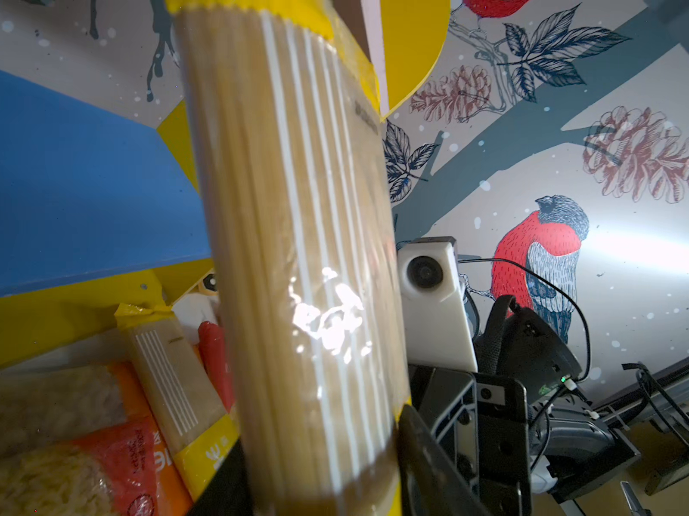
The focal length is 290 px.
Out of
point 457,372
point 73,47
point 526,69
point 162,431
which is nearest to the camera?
point 457,372

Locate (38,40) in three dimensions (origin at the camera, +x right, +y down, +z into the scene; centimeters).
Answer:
(-43.5, -28.8, 38.7)

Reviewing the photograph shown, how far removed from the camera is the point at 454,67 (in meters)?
0.637

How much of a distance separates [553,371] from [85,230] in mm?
381

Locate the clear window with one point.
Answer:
[301,268]

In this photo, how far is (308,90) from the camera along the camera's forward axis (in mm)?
59

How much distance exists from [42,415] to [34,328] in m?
0.095

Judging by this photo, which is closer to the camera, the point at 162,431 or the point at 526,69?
the point at 162,431

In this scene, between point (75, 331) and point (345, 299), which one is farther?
point (75, 331)

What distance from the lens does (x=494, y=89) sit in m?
0.624

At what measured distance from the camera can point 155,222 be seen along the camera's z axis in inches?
11.77

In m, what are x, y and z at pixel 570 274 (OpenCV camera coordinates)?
(0.475, 0.033, 0.633)

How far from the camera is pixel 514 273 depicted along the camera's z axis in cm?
65.4

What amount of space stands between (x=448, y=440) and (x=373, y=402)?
10.9 centimetres

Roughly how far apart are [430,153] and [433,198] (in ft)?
0.309

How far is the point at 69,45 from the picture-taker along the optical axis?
41.5 centimetres

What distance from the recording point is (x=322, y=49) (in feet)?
0.202

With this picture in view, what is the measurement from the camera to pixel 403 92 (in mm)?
341
